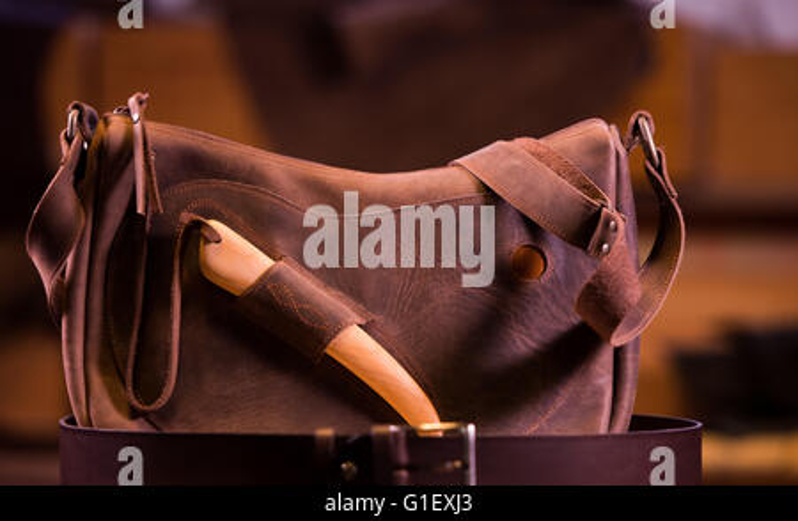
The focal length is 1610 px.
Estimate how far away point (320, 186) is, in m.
0.940
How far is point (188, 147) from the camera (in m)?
0.928
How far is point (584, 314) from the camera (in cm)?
93.0
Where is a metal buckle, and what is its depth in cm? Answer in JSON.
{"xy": [435, 433], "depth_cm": 85.9}
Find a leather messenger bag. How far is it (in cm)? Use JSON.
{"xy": [357, 312], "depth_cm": 92.2}
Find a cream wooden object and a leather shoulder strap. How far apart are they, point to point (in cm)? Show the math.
Cream wooden object: pixel (341, 348), depth ~ 90.1 cm
Leather shoulder strap: pixel (589, 229), depth ~ 91.6 cm
Offset in the image plane ~ 15.6 cm
Depth offset = 91.6 - 90.1 = 1.5 cm
Total distance = sqrt(offset in the image plane**2 + depth offset**2) = sqrt(15.6**2 + 1.5**2) = 15.7 cm
